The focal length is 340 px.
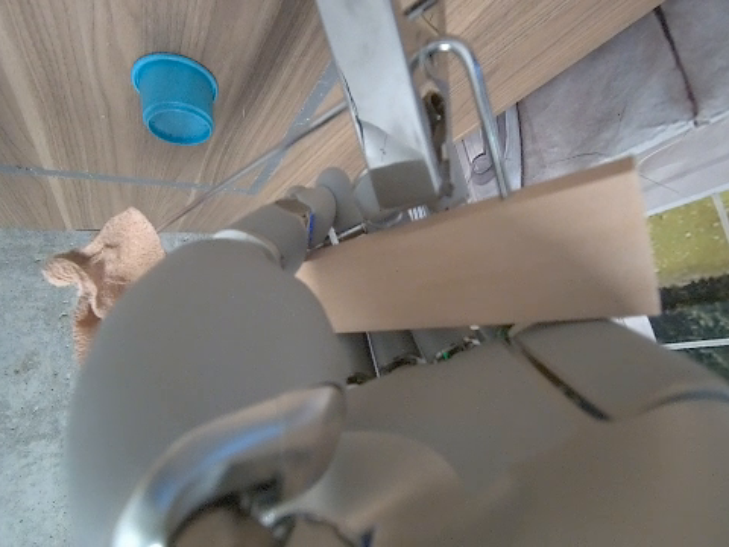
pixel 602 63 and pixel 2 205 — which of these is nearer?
pixel 602 63

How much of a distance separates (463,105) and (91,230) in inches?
26.29

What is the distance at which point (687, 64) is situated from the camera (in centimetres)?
33.8

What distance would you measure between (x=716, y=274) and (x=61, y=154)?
27.91 inches

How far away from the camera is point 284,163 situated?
51.5 centimetres

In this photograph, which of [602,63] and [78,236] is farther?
[78,236]

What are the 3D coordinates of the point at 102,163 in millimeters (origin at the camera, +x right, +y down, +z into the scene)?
(-338, -130, 433)

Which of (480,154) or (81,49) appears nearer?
(81,49)

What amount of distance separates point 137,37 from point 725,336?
0.57 metres

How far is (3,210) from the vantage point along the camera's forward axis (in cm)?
50.1

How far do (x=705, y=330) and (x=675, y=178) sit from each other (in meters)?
0.14

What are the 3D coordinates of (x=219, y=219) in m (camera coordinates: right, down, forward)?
(-0.293, -0.100, 0.680)

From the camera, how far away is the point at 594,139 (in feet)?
1.33

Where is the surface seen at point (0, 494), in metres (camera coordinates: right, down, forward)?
(-0.551, 0.308, 0.496)

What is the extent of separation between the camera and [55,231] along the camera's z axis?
596mm

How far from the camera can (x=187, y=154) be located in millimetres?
447

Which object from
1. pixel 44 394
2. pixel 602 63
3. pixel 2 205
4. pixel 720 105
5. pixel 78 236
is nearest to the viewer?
pixel 720 105

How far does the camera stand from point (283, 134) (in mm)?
442

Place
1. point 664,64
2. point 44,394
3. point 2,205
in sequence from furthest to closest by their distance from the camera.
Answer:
1. point 44,394
2. point 2,205
3. point 664,64

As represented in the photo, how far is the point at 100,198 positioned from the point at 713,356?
2.560 feet

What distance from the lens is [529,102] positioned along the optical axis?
469 millimetres

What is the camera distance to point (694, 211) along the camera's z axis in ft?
1.09

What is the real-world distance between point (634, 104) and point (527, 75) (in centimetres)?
11.5
